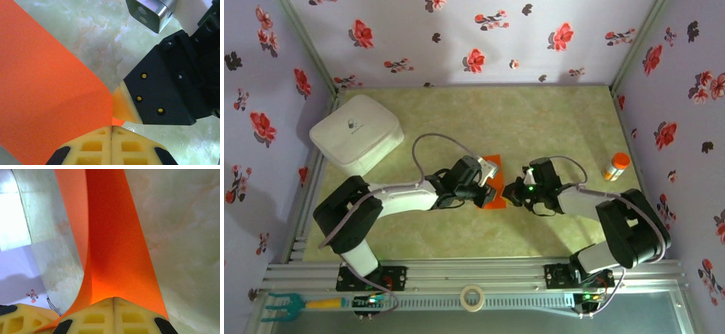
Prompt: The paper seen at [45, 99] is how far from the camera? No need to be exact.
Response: 5 inches

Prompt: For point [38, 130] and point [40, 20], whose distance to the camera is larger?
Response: Point [40, 20]

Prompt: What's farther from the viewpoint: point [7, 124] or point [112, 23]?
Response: Point [112, 23]

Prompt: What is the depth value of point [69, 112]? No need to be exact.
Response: 6 inches

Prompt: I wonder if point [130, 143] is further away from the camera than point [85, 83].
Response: Nope

